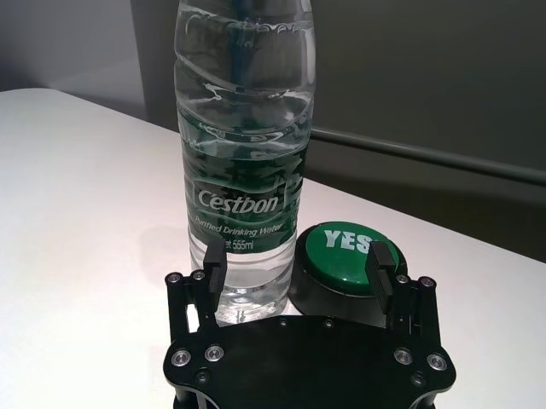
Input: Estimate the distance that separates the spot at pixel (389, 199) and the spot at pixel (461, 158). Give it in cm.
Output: About 19.6 cm
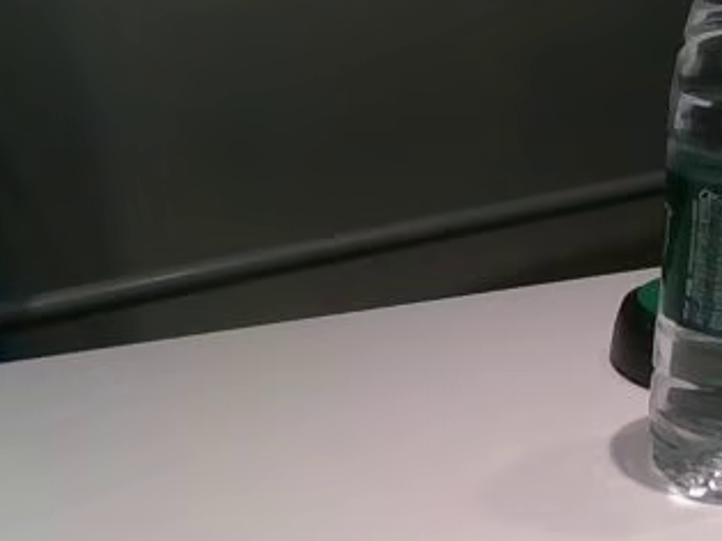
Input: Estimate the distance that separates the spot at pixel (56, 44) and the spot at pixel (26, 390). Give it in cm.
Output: About 45.2 cm
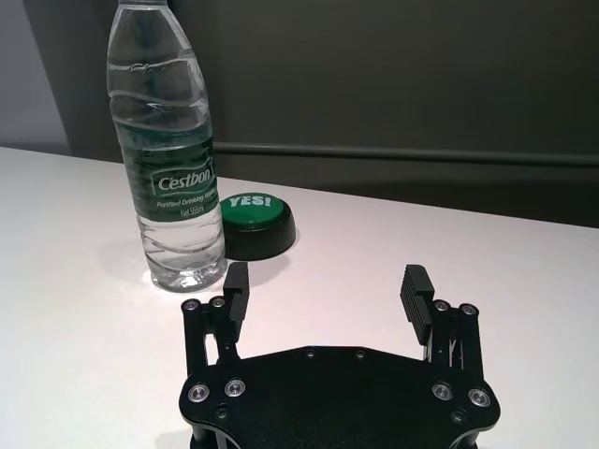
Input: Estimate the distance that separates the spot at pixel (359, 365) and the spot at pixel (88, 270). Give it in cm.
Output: About 29.1 cm
